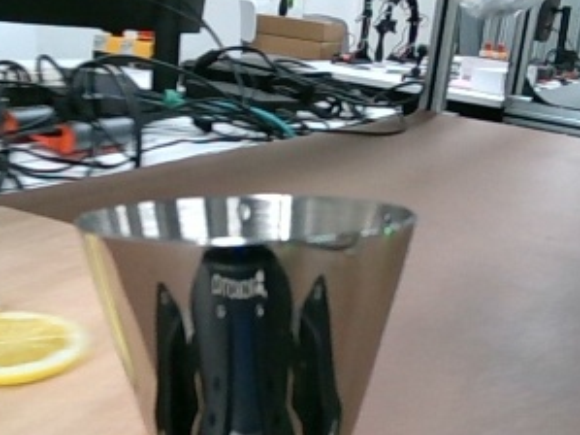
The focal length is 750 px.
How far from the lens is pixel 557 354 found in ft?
1.337

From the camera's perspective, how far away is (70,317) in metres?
0.344

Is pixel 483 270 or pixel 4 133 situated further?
pixel 4 133

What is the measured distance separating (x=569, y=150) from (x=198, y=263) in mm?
1163

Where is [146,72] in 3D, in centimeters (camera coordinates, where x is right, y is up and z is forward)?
(-20.1, 20.4, 106.3)

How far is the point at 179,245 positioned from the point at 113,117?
0.763m

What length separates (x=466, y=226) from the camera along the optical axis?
654 millimetres

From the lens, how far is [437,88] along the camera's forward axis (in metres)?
1.367

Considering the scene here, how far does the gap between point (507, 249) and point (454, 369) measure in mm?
240

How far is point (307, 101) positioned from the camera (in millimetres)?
1202

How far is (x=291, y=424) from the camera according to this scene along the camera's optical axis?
0.339 ft

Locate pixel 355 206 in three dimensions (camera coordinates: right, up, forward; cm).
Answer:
(1.3, 0.2, 14.5)

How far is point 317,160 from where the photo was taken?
85.8cm

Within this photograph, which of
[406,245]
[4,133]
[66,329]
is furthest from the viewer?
[4,133]

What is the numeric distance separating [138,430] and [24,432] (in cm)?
3.8

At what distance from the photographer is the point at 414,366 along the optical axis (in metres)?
0.378

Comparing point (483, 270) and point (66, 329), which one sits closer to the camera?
point (66, 329)

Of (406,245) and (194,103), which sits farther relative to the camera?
(194,103)

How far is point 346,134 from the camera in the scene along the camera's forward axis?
41.66 inches

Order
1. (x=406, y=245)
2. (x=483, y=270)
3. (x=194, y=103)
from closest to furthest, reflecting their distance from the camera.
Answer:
(x=406, y=245) < (x=483, y=270) < (x=194, y=103)

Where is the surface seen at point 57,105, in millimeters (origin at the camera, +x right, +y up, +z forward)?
(-242, 117, 790)

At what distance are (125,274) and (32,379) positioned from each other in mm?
206

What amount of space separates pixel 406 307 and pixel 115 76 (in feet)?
1.473
